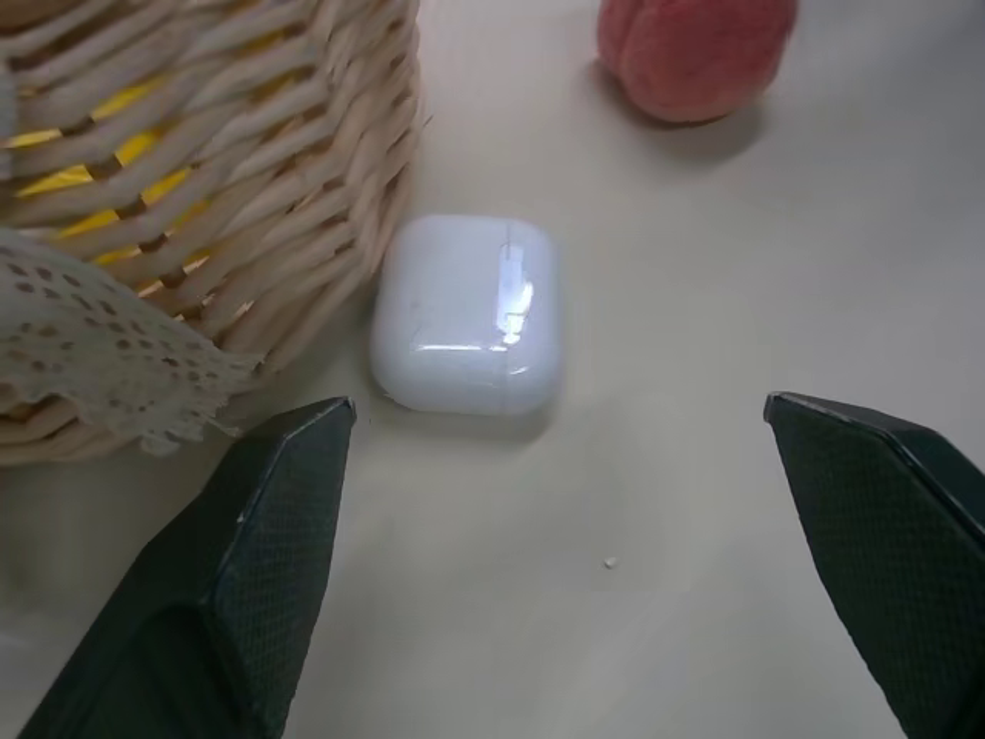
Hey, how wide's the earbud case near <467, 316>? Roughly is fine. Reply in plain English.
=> The earbud case near <467, 316>: about 2 inches.
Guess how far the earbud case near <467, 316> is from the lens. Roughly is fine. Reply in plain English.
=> The camera is 6 inches from the earbud case near <467, 316>.
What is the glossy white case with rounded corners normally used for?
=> It is used to store and charge wireless earbuds.
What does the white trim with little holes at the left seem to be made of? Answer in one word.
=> Lace
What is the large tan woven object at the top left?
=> A wicker basket
